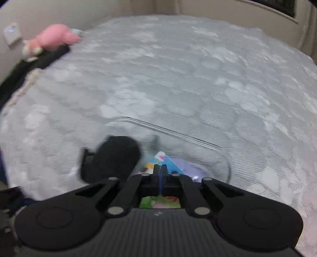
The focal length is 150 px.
the card near 164,158 vs the pink plush near 55,36 farther: The pink plush
the point at 144,141 distance from viewpoint: 25 centimetres
the point at 49,98 depth (from camera): 38 centimetres
distant one of the point at 75,90, the point at 160,145: The point at 75,90
closest to lens, the point at 269,145 or the point at 87,85: The point at 269,145
measured depth of the point at 38,120: 33 centimetres
